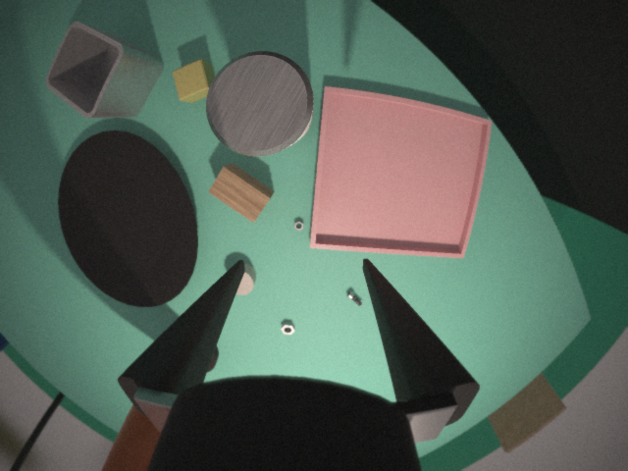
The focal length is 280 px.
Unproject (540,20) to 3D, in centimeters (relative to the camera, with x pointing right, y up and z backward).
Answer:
(36.7, 34.9, -23.8)

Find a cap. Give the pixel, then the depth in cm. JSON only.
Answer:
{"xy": [247, 281], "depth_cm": 31.2}

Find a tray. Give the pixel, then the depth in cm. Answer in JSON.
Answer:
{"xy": [396, 175], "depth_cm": 28.7}

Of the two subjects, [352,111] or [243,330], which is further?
[243,330]

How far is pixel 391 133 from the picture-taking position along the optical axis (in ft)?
0.888

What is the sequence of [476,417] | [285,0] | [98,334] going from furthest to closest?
[476,417]
[98,334]
[285,0]

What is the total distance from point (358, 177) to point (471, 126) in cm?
15.0

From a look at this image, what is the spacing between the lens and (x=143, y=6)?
205 millimetres

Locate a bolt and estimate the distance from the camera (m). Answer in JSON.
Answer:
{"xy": [353, 297], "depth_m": 0.337}

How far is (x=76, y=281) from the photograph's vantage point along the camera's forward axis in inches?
13.30

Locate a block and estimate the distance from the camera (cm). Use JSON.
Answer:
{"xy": [240, 191], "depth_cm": 26.2}

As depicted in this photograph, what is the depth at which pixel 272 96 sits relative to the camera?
16.1 centimetres

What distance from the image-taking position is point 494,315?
368 mm

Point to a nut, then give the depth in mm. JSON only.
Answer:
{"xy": [296, 227], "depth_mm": 307}

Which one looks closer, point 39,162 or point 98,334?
point 39,162

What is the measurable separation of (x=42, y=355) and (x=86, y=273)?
0.475 m

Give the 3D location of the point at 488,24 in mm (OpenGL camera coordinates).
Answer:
(341, 414, -350)

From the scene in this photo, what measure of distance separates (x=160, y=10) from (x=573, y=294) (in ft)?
2.648

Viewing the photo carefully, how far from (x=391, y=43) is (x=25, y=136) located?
21.61 inches

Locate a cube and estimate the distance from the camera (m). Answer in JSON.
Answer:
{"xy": [193, 80], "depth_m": 0.220}

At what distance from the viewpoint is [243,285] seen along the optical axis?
31.4cm

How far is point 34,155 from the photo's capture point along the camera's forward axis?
0.260m

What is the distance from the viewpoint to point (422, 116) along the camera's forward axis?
26.3cm
